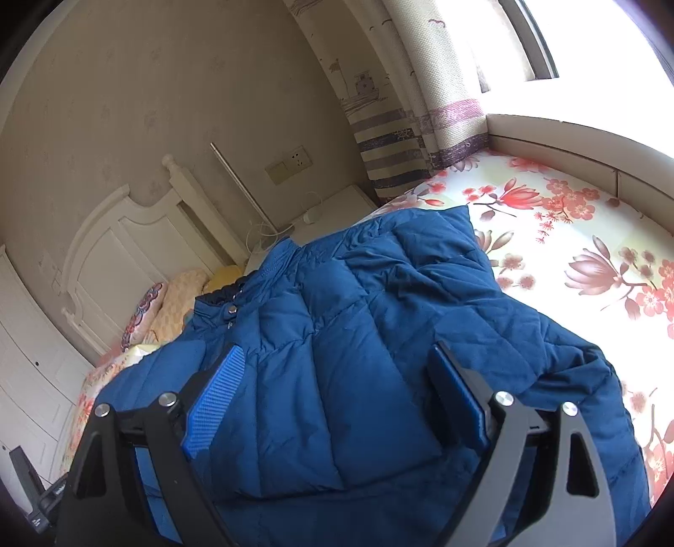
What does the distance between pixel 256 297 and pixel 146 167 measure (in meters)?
1.008

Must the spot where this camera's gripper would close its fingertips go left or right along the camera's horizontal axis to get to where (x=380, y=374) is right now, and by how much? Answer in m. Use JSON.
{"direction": "right", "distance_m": 0.023}

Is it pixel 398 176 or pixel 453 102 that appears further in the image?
pixel 398 176

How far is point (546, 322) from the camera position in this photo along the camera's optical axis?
98mm

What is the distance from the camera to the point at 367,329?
16.5 centimetres

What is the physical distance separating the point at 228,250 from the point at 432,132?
3.018 ft

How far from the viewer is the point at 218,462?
12.5cm

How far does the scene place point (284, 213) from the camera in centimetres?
102.0

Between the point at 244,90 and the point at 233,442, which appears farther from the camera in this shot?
the point at 244,90

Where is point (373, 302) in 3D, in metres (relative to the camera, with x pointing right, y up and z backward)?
(0.027, -0.017, -0.183)

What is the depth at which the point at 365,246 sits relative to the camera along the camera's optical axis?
23.5cm

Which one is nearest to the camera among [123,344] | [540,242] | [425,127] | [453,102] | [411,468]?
[411,468]

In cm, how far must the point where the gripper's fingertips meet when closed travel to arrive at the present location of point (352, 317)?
5.5

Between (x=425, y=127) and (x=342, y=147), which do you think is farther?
(x=342, y=147)

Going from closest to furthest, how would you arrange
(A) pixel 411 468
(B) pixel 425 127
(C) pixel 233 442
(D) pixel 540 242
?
(A) pixel 411 468, (C) pixel 233 442, (D) pixel 540 242, (B) pixel 425 127

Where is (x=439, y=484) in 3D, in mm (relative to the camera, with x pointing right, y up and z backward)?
(47, -93, -83)

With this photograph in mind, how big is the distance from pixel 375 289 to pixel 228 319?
7.55 inches

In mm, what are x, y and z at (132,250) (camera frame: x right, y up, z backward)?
(-960, 134, -958)

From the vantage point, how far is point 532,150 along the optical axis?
0.808 ft

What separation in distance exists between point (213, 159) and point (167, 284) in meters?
0.579

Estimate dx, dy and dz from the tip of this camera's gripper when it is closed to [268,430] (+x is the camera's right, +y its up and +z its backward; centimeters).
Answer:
(-4.2, -5.5, -0.6)

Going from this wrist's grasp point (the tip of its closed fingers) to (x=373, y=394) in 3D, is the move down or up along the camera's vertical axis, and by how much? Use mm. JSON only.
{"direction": "down", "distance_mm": 24}

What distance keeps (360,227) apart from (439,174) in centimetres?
16.5

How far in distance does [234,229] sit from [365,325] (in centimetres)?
98.5

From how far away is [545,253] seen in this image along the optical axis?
0.162m

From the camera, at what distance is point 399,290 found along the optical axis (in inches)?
6.90

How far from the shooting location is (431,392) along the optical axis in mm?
111
